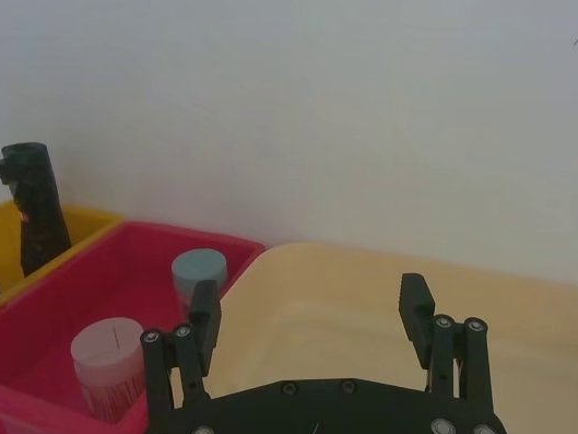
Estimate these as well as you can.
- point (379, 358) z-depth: 40 cm
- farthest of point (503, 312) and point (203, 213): point (203, 213)
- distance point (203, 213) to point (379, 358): 24 cm
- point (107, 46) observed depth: 43 cm
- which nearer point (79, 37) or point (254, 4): point (254, 4)
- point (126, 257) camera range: 49 cm
